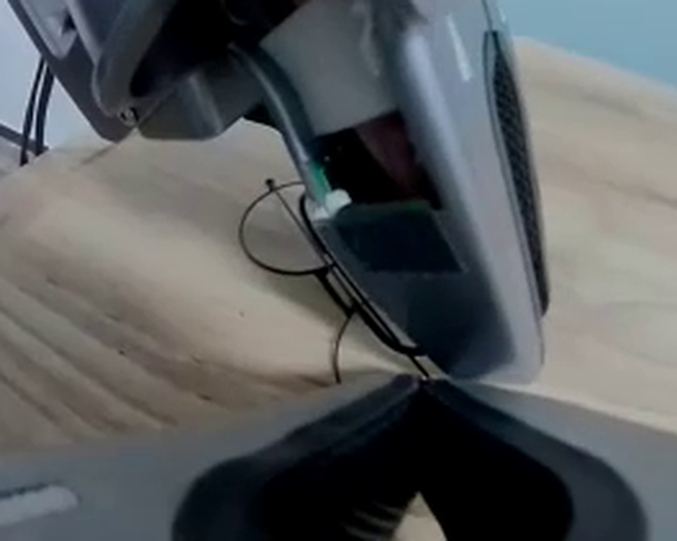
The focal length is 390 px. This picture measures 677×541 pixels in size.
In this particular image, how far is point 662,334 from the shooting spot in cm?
13.5

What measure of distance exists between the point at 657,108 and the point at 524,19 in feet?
1.70

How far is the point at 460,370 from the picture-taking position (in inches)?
4.64

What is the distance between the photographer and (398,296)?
9.9 centimetres

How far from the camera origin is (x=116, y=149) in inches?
8.41

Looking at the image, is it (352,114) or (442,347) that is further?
(442,347)

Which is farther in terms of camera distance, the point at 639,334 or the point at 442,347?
the point at 639,334

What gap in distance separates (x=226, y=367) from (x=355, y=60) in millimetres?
104

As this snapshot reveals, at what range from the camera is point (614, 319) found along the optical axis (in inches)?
5.58

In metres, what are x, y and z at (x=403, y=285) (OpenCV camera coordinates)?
(0.016, 0.004, 0.095)

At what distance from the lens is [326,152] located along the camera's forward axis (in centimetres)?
8.4

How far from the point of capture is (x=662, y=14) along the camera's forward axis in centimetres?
56.1

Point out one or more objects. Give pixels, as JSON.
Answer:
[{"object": "glasses", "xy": [285, 229]}]

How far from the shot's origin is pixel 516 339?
102 mm

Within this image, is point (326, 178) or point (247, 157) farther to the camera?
point (247, 157)

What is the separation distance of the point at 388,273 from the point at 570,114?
303mm

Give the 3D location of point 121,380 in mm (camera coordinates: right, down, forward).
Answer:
(-71, 38, 125)

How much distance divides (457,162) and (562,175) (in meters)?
0.19
